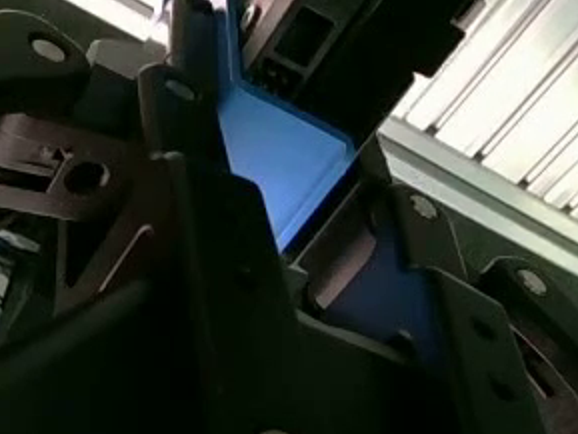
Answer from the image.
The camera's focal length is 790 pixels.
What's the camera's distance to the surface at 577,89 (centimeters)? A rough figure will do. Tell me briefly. The z-distance from the camera to the surface at 577,89 is 51 cm.
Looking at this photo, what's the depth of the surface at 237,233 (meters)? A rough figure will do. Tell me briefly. Measured from the camera, the surface at 237,233 is 0.09 m away.
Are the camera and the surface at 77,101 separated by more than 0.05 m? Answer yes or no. Yes.
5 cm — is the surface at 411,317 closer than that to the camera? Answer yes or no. No.
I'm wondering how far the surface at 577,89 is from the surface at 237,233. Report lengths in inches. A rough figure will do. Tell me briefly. The distance separating the surface at 237,233 and the surface at 577,89 is roughly 18 in.
